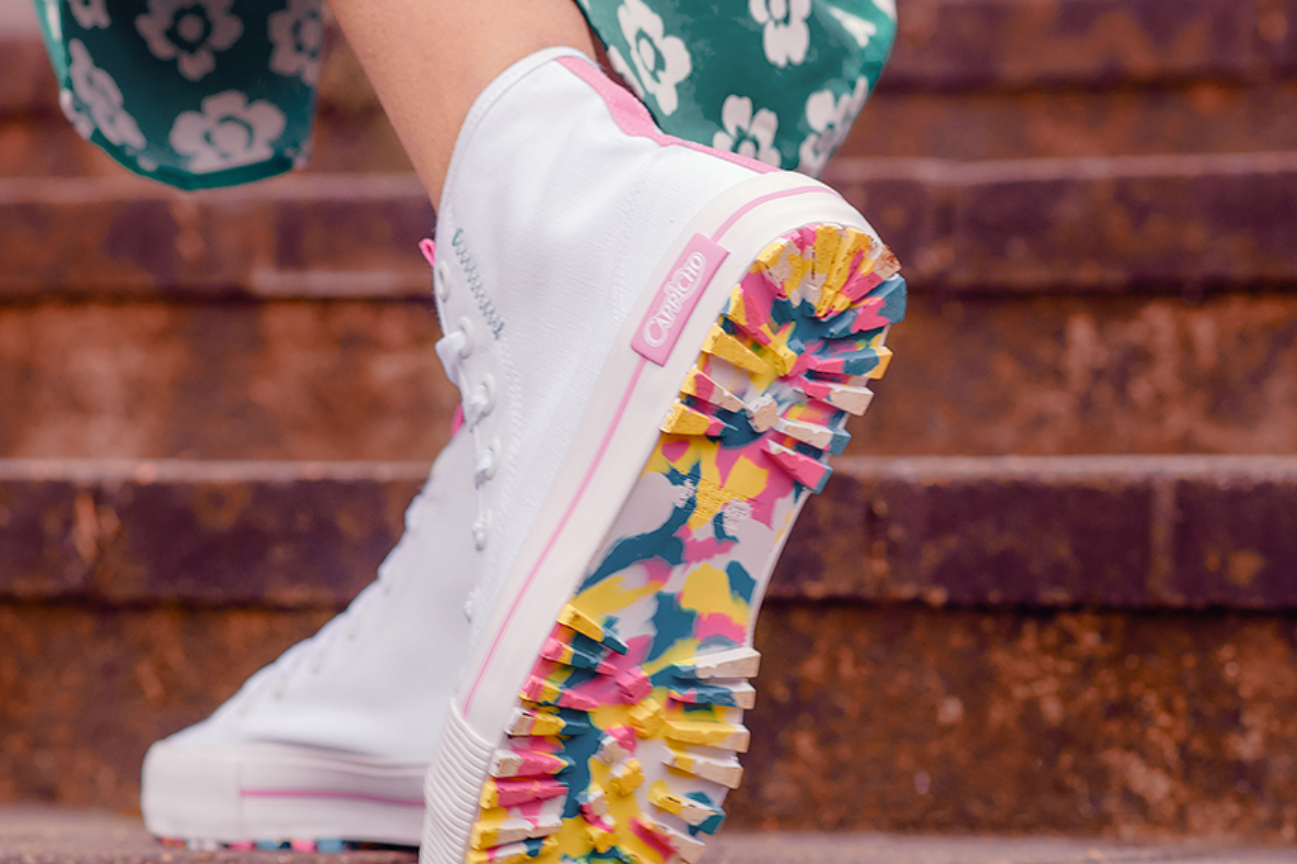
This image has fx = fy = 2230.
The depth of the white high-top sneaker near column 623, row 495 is 64.1 centimetres.
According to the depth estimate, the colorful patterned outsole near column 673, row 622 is 65.3 centimetres from the camera.
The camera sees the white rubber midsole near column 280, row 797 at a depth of 82.4 centimetres.
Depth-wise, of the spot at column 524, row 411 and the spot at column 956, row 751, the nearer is the spot at column 524, row 411.
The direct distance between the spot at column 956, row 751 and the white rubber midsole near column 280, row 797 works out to 28.5 centimetres.
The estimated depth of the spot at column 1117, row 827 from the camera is 90.3 centimetres.
